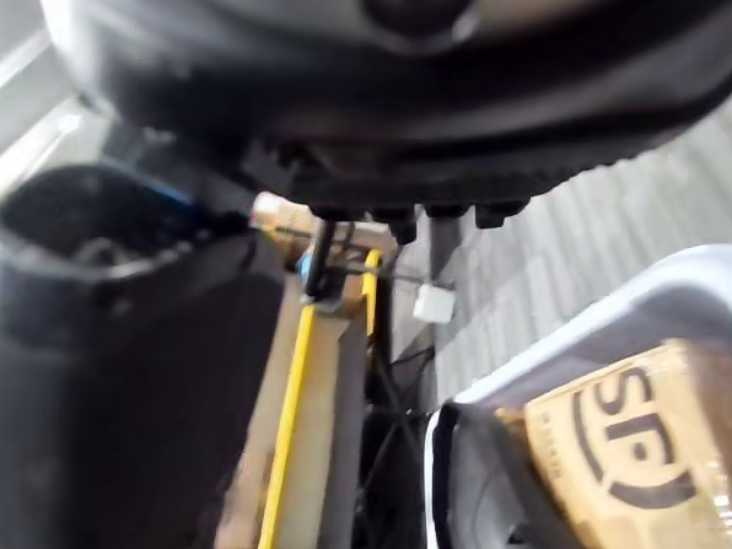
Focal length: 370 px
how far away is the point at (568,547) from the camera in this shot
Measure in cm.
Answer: 19.8
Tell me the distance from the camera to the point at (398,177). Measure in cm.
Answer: 6.2
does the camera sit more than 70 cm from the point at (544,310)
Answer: Yes.
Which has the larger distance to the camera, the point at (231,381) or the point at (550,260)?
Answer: point at (550,260)
